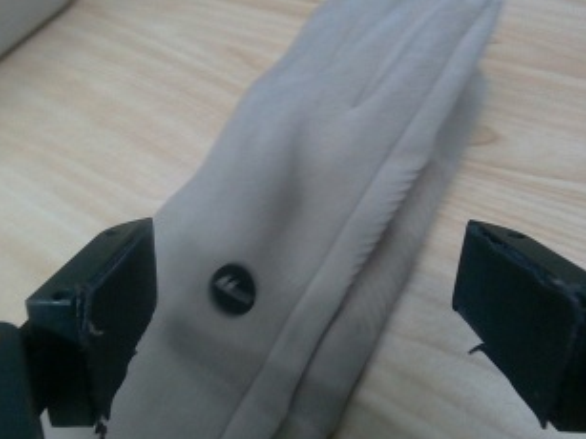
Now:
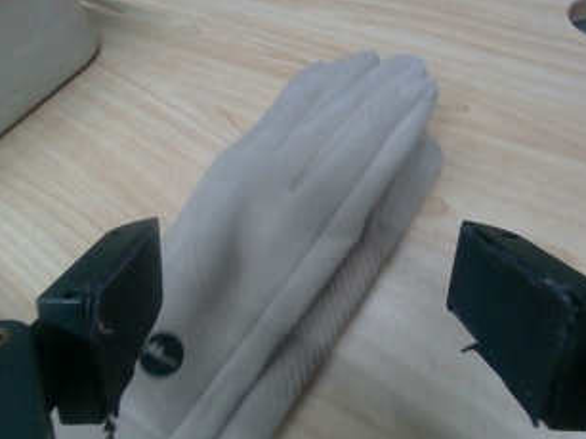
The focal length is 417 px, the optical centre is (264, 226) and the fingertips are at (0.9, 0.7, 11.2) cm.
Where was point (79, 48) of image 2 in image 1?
out of view
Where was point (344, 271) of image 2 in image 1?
[410, 198]
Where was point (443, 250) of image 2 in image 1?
[501, 178]
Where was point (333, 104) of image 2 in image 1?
[379, 23]
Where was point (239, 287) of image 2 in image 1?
[303, 216]
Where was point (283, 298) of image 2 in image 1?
[353, 227]
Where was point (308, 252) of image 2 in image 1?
[376, 175]
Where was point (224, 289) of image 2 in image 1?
[287, 219]
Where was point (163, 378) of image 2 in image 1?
[237, 317]
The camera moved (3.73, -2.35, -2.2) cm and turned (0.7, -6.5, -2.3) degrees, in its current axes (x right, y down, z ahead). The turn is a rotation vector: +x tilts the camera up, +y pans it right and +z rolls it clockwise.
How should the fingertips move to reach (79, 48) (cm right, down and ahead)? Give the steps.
In image 1: out of view, so can't triangulate
Estimated depth ≈ 28.4 cm
Right of the camera ≈ -12.8 cm
Down from the camera ≈ -12.3 cm
From the fingertips = (right, down, depth) − fingertips = (-12.8, -12.3, 28.4) − (0.9, 0.7, 11.2) = (-13.7, -13.0, 17.2) cm
If I closed now, would that point be between the fingertips? no
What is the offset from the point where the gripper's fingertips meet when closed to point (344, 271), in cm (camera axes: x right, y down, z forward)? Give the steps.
In image 1: (410, 198)
Lens distortion: small
Corrected for the turn = (410, 198) rotated by (-0.7, 6.5, 2.3) degrees = (466, 209)
Disparity in x = 466 − 344 = 122 px
Pixels from centre = 466 − 264 = 202 px
Depth = (focal length × move right − pixels from centre × move ahead) / disparity = (417 × 3.73 − 202 × (-2.2)) / 122 = (1555.41 − (-444.4)) / 122 = 1999.81 / 122 = 16.4 cm
Right of the camera = (x − centre x) × depth / focal length = (344 − 264) × 16.4 / 417 = 3.1 cm
Down from the camera = (y − centre y) × depth / focal length = (271 − 226) × 16.4 / 417 = 1.8 cm
From the fingertips = (right, down, depth) − fingertips = (3.1, 1.8, 16.4) − (0.9, 0.7, 11.2) = (2.2, 1.1, 5.2) cm
If I closed now, would that point be between the fingertips? no
